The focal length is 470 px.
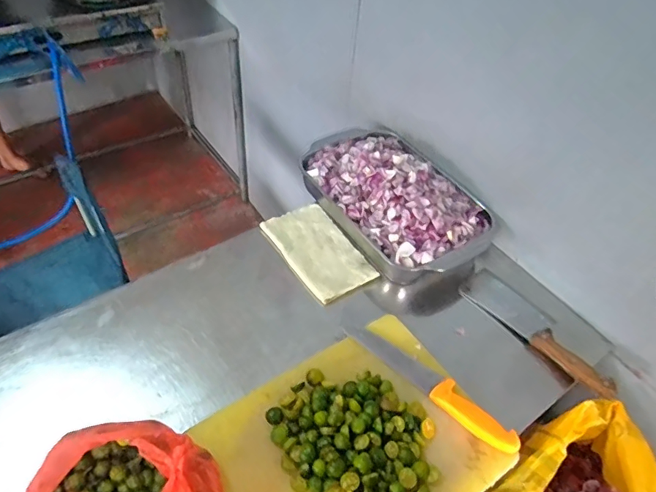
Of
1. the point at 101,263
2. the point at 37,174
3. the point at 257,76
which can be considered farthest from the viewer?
the point at 37,174

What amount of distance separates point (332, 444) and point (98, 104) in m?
2.42

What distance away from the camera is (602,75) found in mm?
689

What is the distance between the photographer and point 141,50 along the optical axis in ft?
5.00

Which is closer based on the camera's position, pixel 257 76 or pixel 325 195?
pixel 325 195

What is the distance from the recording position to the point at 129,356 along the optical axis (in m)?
0.79

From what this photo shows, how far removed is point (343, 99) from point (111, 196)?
123.8cm

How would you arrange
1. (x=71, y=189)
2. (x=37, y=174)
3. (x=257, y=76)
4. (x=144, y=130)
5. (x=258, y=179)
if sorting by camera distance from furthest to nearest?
(x=144, y=130), (x=37, y=174), (x=258, y=179), (x=257, y=76), (x=71, y=189)

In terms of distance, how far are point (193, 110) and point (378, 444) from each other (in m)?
1.98

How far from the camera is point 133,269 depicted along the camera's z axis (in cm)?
183.0

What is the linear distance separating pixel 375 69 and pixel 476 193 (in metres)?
0.35

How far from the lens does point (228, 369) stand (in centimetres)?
78.3

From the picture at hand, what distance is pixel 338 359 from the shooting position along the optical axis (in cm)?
77.8

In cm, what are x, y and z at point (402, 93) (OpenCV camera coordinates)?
(16.0, -32.9, 102.2)

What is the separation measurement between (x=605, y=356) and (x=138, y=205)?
5.954 feet

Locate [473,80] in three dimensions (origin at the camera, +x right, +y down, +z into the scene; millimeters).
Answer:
(264, -302, 863)

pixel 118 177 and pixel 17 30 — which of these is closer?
pixel 17 30

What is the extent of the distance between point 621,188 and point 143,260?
5.248 ft

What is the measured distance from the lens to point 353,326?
0.83m

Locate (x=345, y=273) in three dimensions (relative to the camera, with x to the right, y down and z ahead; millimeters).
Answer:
(33, 53, 922)

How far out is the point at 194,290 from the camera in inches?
34.39

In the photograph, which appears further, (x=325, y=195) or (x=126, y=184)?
(x=126, y=184)

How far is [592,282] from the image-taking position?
89.0cm
